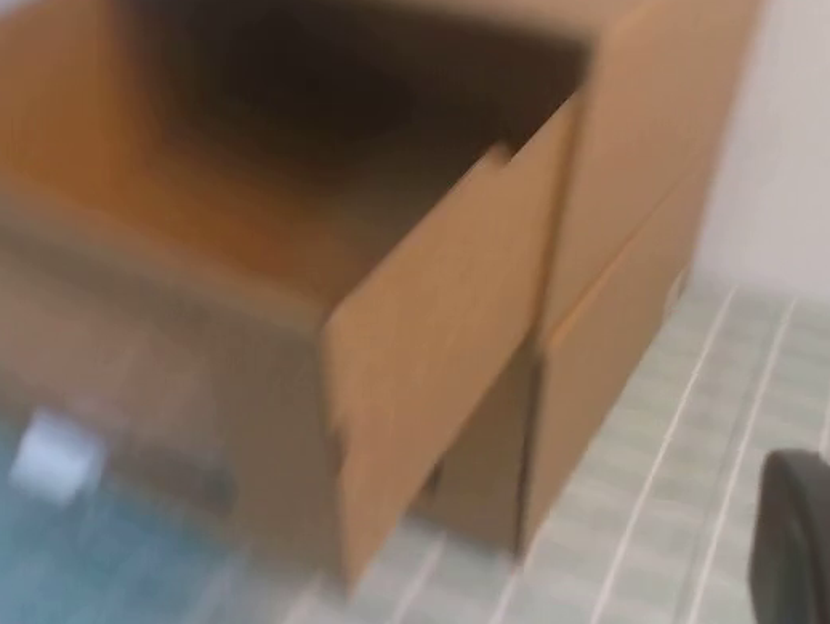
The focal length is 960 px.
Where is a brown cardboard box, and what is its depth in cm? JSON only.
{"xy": [495, 486], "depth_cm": 51.3}
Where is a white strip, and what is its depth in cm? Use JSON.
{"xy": [784, 323], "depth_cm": 74.9}
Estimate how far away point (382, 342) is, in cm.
30.7
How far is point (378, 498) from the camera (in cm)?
35.4
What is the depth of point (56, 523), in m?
0.546
